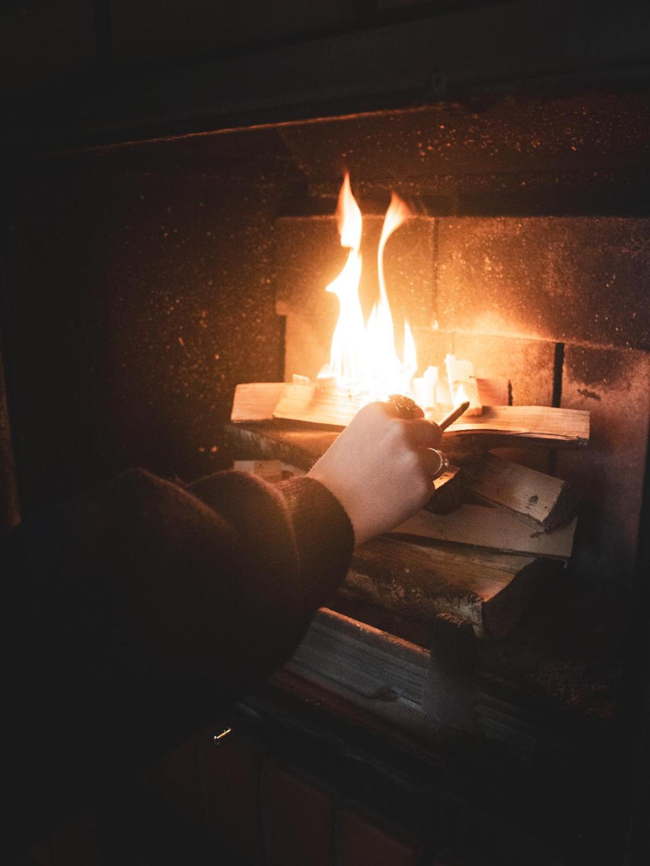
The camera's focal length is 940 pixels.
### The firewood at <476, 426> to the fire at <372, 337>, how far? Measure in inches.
7.2 inches

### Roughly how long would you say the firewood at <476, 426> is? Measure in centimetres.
25.8 centimetres

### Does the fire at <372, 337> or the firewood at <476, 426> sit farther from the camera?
The fire

